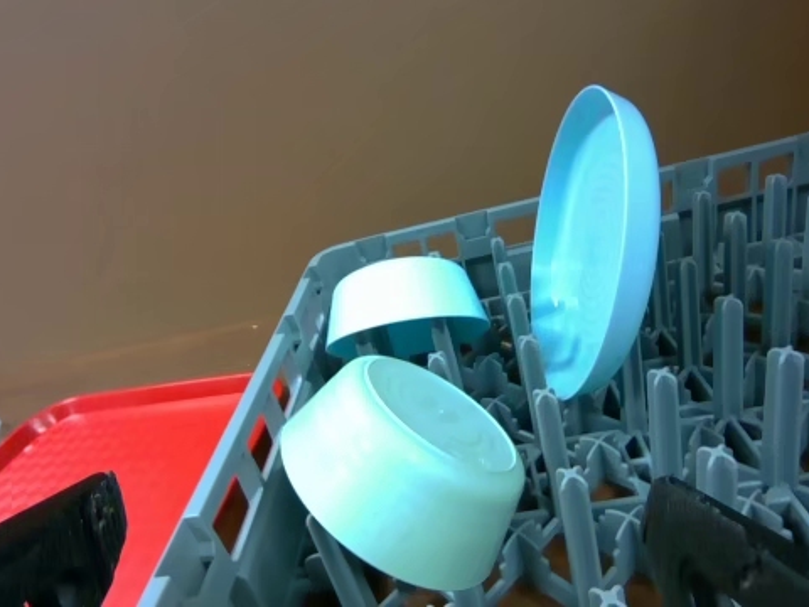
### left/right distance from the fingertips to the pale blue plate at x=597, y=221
0.136 meters right

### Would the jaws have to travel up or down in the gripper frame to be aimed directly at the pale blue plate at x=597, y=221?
Down

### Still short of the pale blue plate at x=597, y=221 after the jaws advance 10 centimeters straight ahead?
Yes

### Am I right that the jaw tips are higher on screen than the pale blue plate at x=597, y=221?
No

